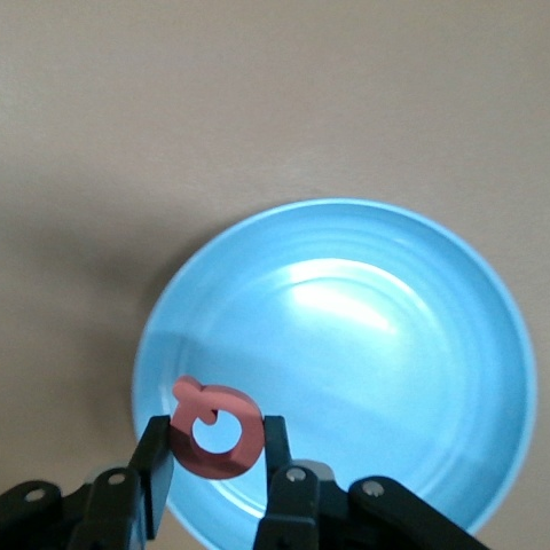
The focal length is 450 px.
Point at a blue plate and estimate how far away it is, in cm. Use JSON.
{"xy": [347, 312], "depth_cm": 23.5}
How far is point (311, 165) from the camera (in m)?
0.233
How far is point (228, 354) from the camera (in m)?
0.235
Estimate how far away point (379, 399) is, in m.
0.238
